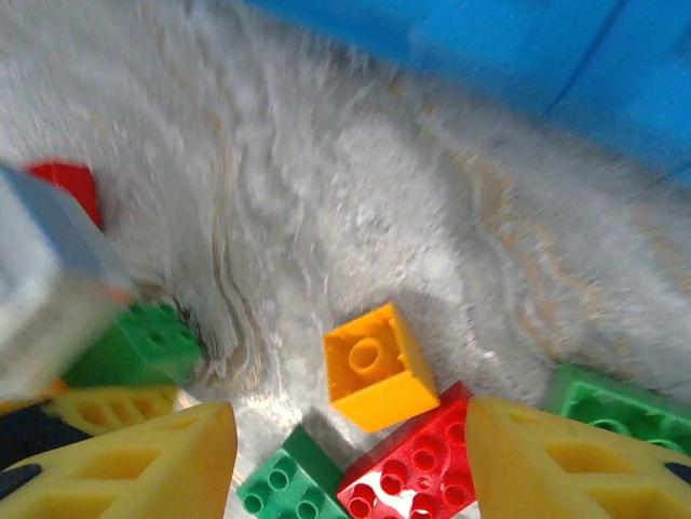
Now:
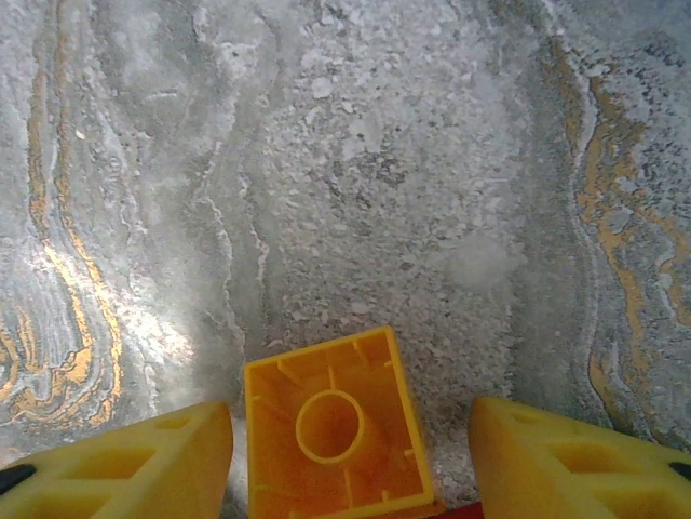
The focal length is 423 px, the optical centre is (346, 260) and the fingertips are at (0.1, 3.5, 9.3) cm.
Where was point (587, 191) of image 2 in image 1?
[486, 218]
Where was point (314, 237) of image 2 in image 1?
[350, 265]
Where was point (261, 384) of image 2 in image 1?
[331, 344]
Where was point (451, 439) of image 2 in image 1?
[445, 372]
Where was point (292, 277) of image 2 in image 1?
[341, 288]
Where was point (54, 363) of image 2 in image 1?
[227, 354]
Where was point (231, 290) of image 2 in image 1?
[312, 300]
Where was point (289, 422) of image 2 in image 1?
[346, 357]
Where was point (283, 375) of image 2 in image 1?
[342, 339]
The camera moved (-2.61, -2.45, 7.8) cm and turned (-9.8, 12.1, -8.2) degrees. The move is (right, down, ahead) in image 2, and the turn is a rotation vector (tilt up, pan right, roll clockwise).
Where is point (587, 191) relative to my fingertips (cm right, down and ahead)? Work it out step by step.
Same point in image 1: (486, 218)
Lens distortion: small
With the camera's turn undone = (486, 218) rotated by (9.8, -12.1, 8.2) degrees = (404, 161)
Disparity in x = 404 - 587 = -183 px
Pixels from centre = 404 - 346 = 58 px
Depth = (focal length * move right - pixels from centre * move ahead) / disparity = (423 * (-2.61) - 58 * 7.8) / (-183) = (-1104.03 - 452.4) / (-183) = -1556.43 / (-183) = 8.5 cm
Right of the camera = (x - centre x) * depth / focal length = (587 - 346) * 8.5 / 423 = 4.8 cm
Down from the camera = (y - centre y) * depth / focal length = (191 - 260) * 8.5 / 423 = -1.4 cm
From the fingertips = (right, down, depth) - fingertips = (4.8, -1.4, 8.5) - (0.1, 3.5, 9.3) = (4.7, -4.9, -0.8) cm
Between the fingers? no
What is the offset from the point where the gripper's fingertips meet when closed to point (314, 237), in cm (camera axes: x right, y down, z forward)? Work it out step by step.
Same point in image 1: (350, 265)
Lens distortion: small
With the camera's turn undone = (350, 265) rotated by (9.8, -12.1, 8.2) degrees = (264, 185)
Disparity in y = 185 - 237 = -52 px
Pixels from centre = 185 - 260 = -75 px
Depth = (focal length * move down - pixels from centre * move ahead) / disparity = (423 * (-2.45) - (-75) * 7.8) / (-52) = (-1036.35 - (-585)) / (-52) = -451.35 / (-52) = 8.7 cm
Right of the camera = (x - centre x) * depth / focal length = (314 - 346) * 8.7 / 423 = -0.7 cm
Down from the camera = (y - centre y) * depth / focal length = (237 - 260) * 8.7 / 423 = -0.5 cm
From the fingertips = (right, down, depth) - fingertips = (-0.7, -0.5, 8.7) - (0.1, 3.5, 9.3) = (-0.8, -4.0, -0.6) cm
Between the fingers? no
